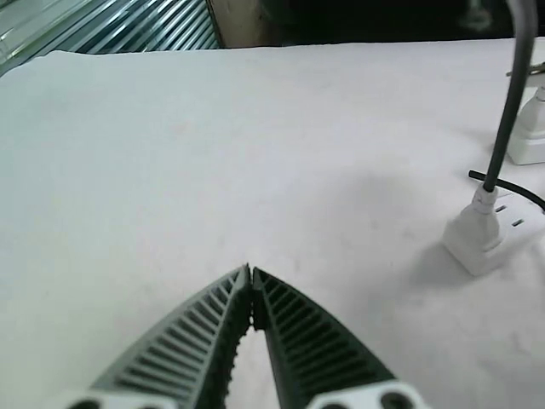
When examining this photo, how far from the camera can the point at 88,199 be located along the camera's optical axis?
26.2 centimetres

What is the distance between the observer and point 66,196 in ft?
0.878

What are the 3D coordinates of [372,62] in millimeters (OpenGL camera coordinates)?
(88, 110, -314)

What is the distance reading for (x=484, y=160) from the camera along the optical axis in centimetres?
24.1

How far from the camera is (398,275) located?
202mm

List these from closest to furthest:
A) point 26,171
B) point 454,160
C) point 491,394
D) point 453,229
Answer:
1. point 491,394
2. point 453,229
3. point 454,160
4. point 26,171

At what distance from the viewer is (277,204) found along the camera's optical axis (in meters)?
0.240

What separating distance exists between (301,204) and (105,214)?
0.420ft

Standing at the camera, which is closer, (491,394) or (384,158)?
(491,394)

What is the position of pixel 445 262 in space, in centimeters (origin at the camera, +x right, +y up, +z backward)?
(9.6, -3.3, -20.5)

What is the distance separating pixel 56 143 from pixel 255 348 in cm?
23.3

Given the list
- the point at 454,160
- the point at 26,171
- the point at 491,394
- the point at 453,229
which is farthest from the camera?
the point at 26,171

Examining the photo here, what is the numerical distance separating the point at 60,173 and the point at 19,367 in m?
0.136

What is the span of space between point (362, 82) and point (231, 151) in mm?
117

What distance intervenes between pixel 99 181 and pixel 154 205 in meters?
0.050

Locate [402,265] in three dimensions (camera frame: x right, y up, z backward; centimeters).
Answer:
(7.3, -3.5, -20.5)

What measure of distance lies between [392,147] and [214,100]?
14.5 cm

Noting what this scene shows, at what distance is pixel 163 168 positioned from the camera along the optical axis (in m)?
0.273

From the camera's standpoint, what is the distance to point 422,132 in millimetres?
260

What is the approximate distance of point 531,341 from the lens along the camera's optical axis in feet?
0.576

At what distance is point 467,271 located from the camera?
0.201 metres

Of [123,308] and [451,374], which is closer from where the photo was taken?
[451,374]

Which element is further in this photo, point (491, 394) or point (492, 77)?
point (492, 77)
